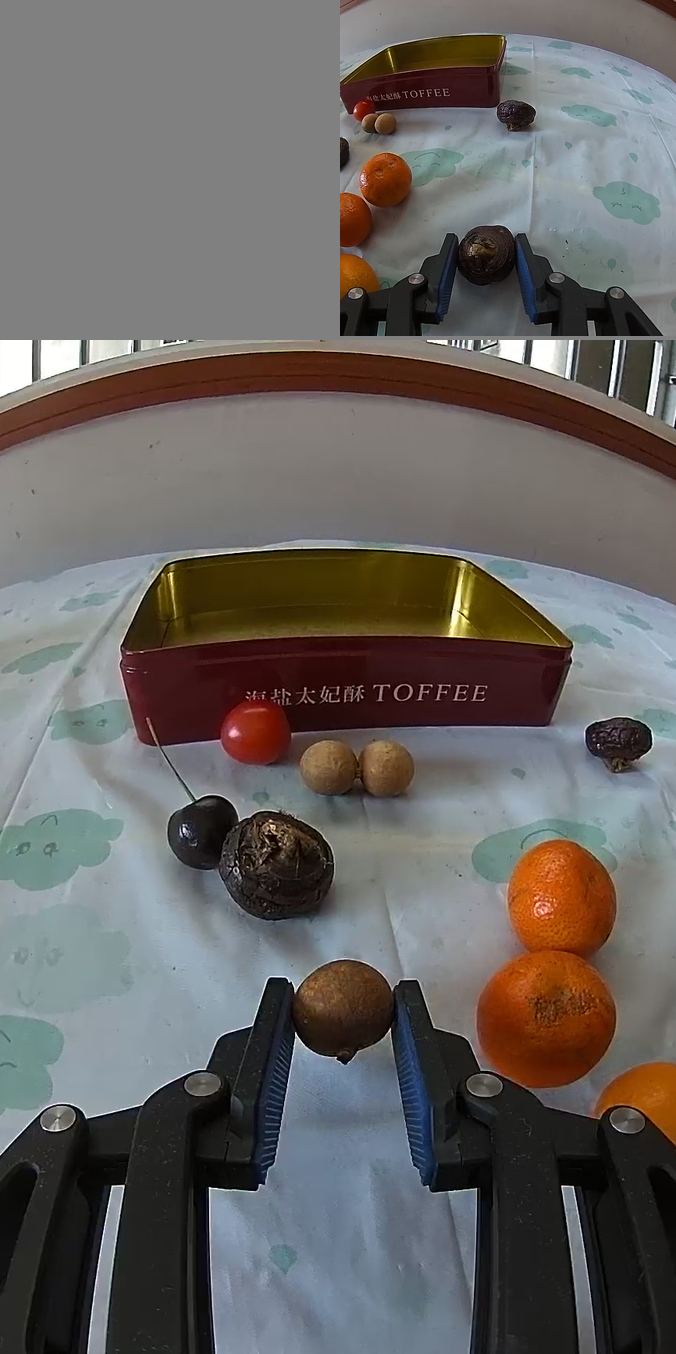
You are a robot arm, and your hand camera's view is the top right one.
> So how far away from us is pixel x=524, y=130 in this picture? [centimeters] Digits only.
20.4
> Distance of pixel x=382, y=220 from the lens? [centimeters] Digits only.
13.2
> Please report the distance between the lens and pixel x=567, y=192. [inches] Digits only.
6.2
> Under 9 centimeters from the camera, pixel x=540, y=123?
No.
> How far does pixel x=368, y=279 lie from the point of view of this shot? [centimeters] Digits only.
8.5
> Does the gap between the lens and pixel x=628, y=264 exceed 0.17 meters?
No.
